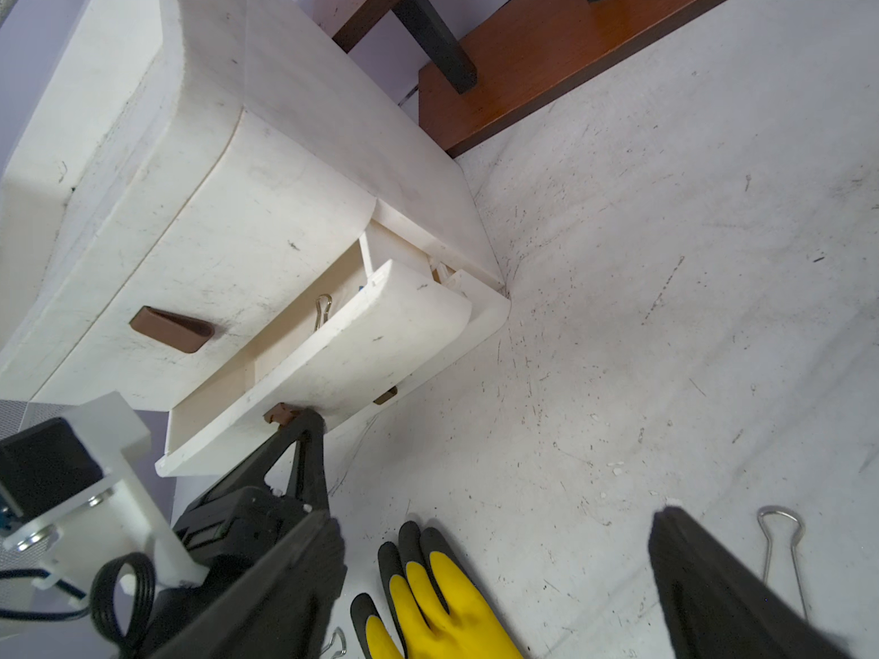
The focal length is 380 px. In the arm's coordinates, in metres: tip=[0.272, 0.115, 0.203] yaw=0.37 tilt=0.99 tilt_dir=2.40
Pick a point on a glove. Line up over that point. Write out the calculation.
Glove: pixel (443, 615)
Where the gripper would land: (659, 498)
Offset right in the image ≈ -0.154 m
Offset up in the image ≈ -0.076 m
Image right, in the arm's axes = (cos(yaw), sin(yaw)) = (cos(0.37), sin(0.37)) = (0.932, 0.362)
Image up, in the arm's axes = (-sin(yaw), cos(yaw)) = (-0.362, 0.932)
Move = offset right * image right + offset up * image up = -0.154 * (0.932, 0.362) + (-0.076) * (-0.362, 0.932) = (-0.116, -0.127) m
Goal = tip + move = (0.272, 0.115) + (-0.116, -0.127) = (0.156, -0.012) m
Distance to move = sqrt((-0.116)^2 + (-0.127)^2) = 0.172 m
Lined up before the move (within 0.02 m)? 0.172 >= 0.02, so no
